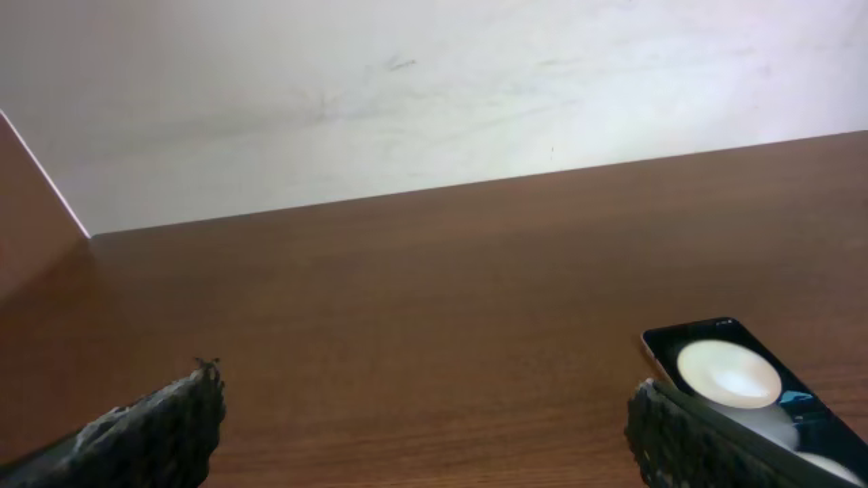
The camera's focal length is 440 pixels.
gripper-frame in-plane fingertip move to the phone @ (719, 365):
Right: 18.9 cm; down: 12.6 cm
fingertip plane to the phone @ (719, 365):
15.4 cm
